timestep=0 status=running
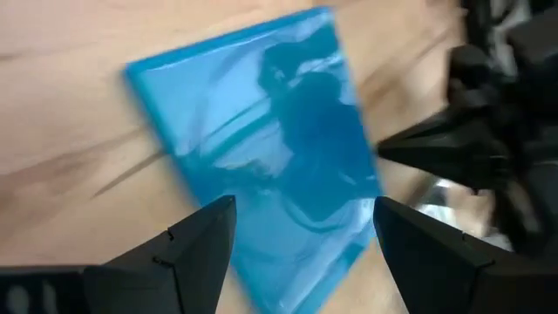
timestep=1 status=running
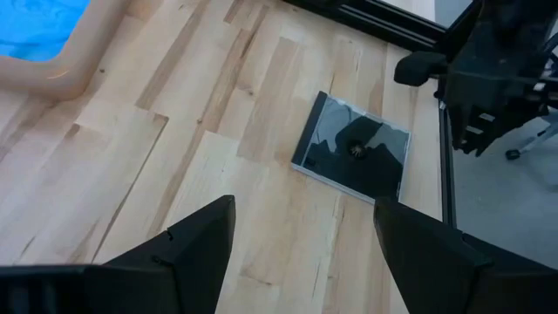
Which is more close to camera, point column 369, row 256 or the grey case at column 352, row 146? point column 369, row 256
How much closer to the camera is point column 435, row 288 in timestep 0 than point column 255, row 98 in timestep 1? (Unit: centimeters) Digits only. 29.9
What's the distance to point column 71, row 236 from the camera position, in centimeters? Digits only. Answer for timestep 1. 25.9
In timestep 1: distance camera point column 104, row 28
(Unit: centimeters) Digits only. 32.8
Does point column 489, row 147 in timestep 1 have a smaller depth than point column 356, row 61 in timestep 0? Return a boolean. False
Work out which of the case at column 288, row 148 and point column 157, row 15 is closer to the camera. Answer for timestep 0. point column 157, row 15
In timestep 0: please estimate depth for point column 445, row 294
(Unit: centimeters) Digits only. 6.8
